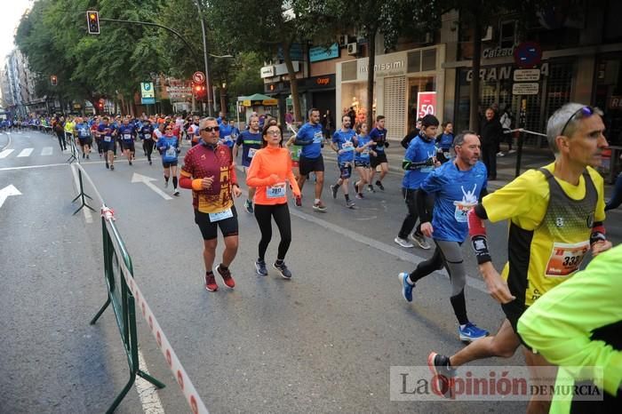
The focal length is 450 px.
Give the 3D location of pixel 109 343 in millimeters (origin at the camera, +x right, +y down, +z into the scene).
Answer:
(-1801, 1221, 4031)

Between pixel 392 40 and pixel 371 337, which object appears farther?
pixel 392 40

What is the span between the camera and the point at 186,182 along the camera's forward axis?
4812 millimetres

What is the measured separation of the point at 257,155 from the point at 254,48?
20086 millimetres

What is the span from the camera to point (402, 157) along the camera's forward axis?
1755 cm

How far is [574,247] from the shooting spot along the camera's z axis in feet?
7.55

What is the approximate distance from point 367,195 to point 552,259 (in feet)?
28.1

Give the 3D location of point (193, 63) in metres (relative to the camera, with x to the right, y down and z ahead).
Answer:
(-8.63, -10.52, 33.03)

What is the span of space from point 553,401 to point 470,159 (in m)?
2.60

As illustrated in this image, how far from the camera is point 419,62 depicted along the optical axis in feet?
73.4

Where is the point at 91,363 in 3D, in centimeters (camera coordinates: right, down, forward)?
(-180, 129, 369)

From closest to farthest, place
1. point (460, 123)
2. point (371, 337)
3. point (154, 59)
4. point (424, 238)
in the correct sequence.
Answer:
1. point (371, 337)
2. point (424, 238)
3. point (460, 123)
4. point (154, 59)

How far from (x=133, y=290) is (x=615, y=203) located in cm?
563

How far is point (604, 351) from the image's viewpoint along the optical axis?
4.37 feet

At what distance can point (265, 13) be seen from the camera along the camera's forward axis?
2203 centimetres

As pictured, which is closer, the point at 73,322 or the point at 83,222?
the point at 73,322

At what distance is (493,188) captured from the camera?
11047 millimetres

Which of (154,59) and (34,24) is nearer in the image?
(154,59)

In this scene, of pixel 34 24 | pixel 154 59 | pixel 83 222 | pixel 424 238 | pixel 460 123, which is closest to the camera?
pixel 424 238

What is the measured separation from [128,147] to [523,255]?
59.2 feet

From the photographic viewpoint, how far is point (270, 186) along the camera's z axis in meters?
5.25

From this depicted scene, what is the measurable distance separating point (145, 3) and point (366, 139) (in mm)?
33496

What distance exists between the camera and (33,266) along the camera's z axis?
6215 mm
